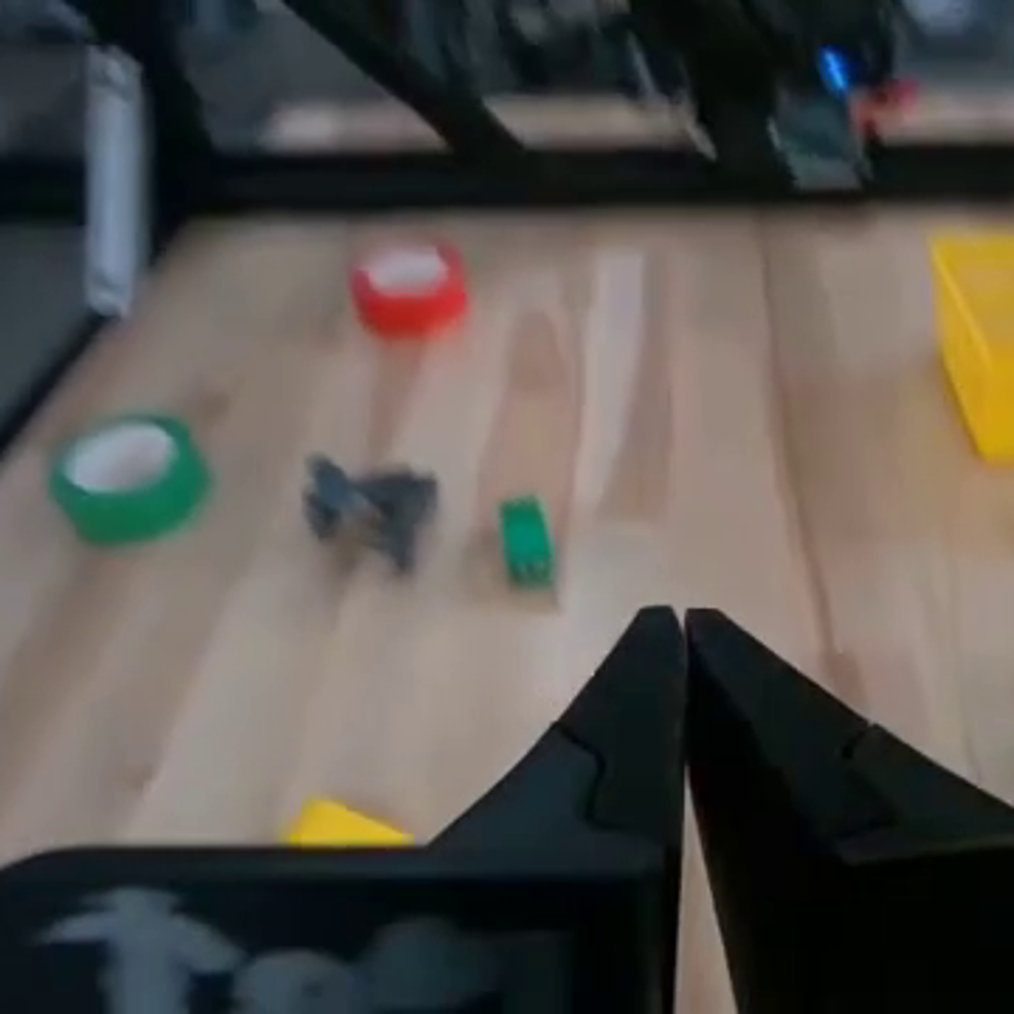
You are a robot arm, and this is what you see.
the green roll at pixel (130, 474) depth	392mm
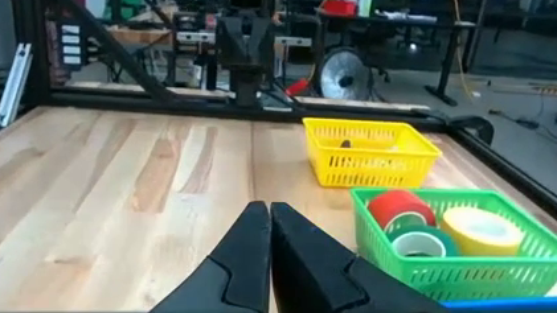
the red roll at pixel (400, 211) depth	374mm
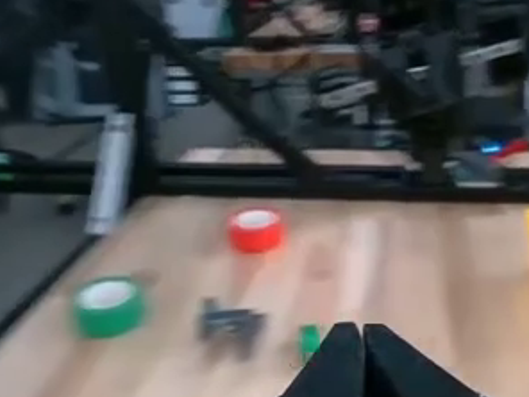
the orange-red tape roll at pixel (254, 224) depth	608mm
